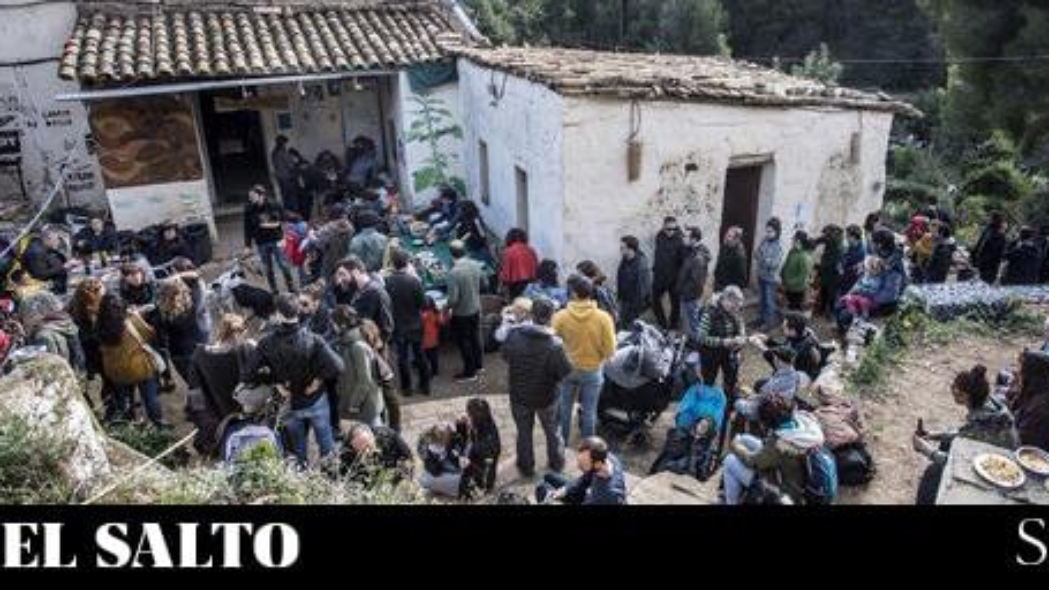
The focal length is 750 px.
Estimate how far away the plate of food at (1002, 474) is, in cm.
462.1
